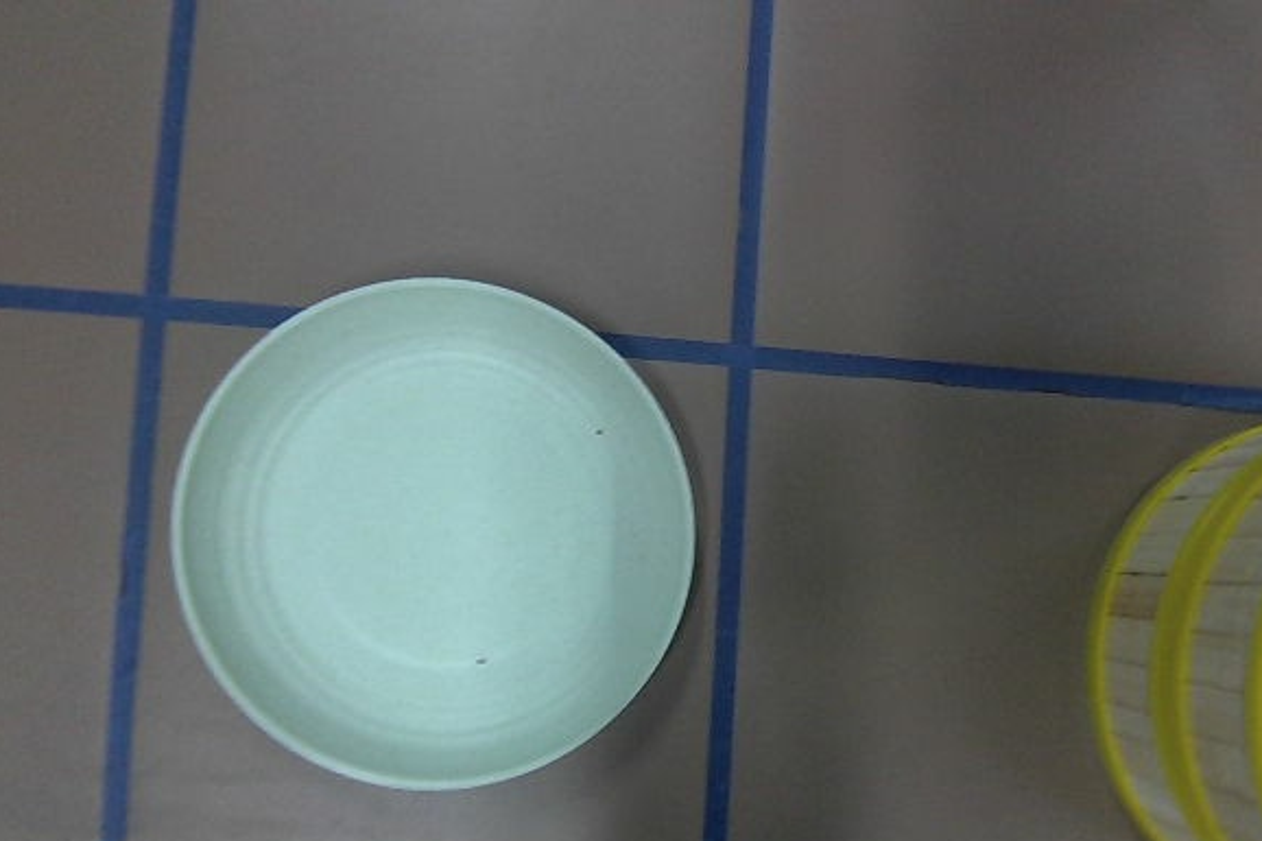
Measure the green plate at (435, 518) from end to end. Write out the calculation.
Actual size ≈ 19.9 cm
Opposite edges: (178, 576), (688, 491)
Apparent size = sqrt((688 - 178)^2 + (576 - 491)^2) = 517 px
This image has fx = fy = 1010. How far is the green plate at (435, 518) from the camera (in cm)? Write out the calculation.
Depth = focal length * actual size / apparent size = 1010 * 19.9 / 517 = 38.9 cm
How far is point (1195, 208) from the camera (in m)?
0.445
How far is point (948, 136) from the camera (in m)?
0.439
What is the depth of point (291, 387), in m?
0.405
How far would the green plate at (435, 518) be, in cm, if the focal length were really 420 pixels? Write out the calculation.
Depth = focal length * actual size / apparent size = 420 * 19.9 / 517 = 16.2 cm
